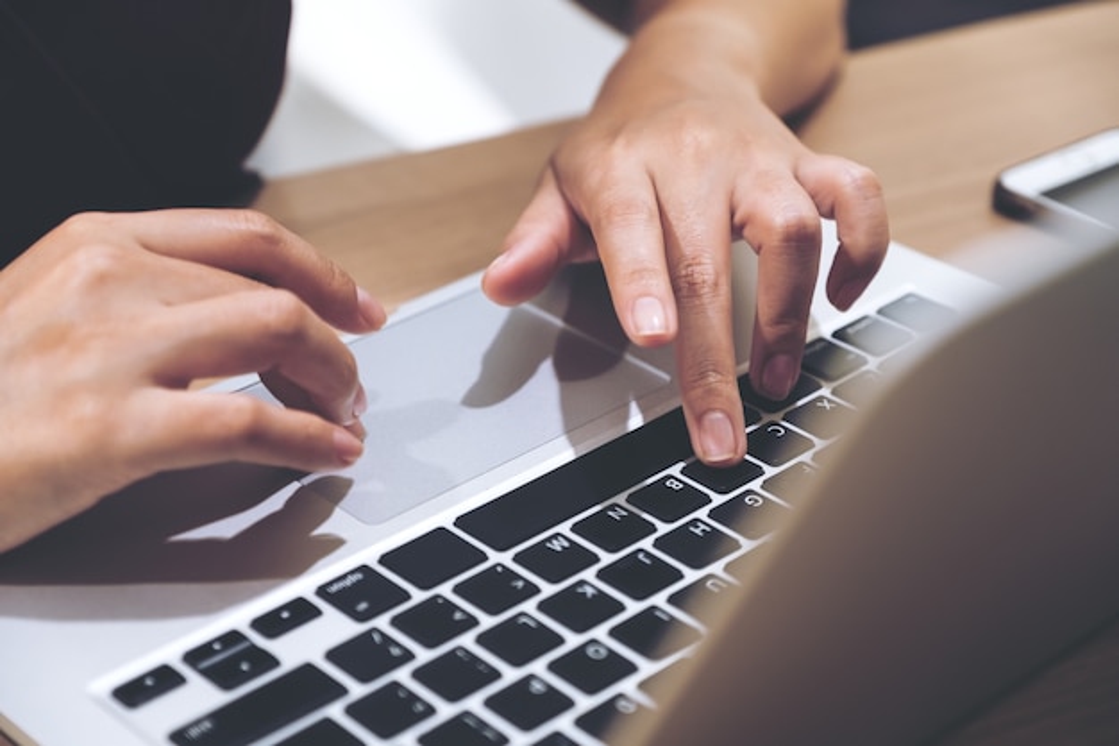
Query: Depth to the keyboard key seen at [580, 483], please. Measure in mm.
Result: 572
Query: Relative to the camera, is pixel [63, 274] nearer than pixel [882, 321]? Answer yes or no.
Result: yes
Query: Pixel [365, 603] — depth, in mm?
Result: 527
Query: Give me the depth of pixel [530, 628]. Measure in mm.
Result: 516
